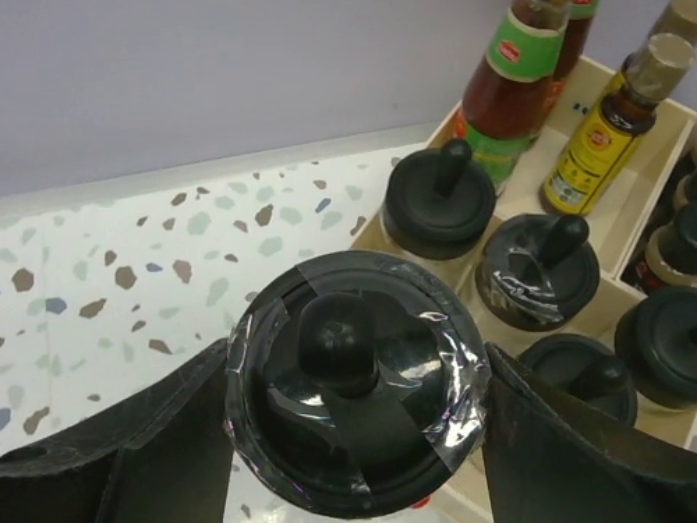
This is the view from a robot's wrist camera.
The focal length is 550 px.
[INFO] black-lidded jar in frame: yes
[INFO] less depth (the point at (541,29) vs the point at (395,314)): the point at (395,314)
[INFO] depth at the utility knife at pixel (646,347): no utility knife in view
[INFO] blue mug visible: no
